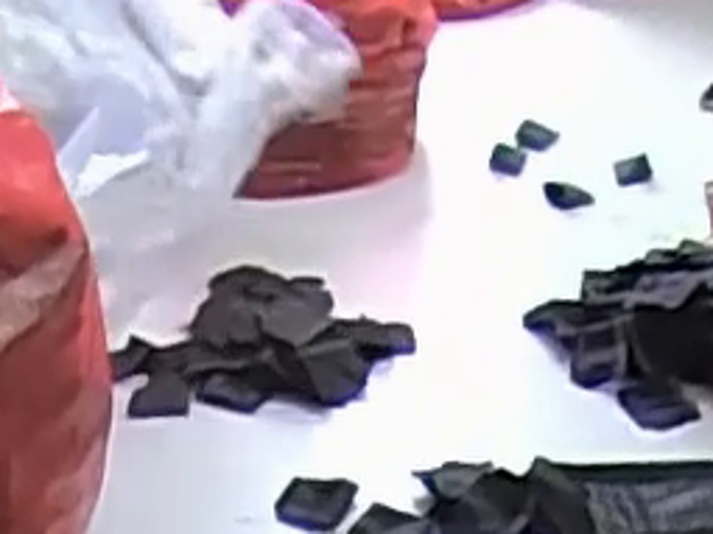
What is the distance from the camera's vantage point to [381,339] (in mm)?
1380

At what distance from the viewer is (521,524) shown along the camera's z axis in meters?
1.106

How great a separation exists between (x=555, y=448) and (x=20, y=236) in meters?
0.514

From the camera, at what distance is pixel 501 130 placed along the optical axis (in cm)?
177.4

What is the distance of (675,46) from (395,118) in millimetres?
466

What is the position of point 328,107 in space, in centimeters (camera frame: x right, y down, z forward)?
(-2.8, -15.7, 160.0)

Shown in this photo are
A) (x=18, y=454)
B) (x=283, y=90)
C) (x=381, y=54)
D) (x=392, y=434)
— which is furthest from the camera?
(x=381, y=54)

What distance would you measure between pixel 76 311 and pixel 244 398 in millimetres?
281

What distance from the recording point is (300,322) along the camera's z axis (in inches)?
53.15

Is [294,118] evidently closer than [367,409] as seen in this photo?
No

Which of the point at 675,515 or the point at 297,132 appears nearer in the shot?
the point at 675,515

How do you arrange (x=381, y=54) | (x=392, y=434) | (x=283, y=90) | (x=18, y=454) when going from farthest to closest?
(x=381, y=54), (x=283, y=90), (x=392, y=434), (x=18, y=454)

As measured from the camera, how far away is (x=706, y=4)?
2094 mm

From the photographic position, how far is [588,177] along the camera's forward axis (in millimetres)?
1825

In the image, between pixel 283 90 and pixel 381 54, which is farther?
pixel 381 54

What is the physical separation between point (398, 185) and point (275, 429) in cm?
48.9

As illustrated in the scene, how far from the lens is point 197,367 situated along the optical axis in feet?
4.431

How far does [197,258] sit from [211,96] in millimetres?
147

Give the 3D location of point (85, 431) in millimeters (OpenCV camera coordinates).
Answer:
(-174, 106, 1035)

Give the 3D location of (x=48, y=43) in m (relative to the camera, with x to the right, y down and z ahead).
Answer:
(-0.245, -0.178, 1.286)

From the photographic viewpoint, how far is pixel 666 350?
1.284 m

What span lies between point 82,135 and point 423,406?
13.93 inches

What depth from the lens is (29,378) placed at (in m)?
0.990
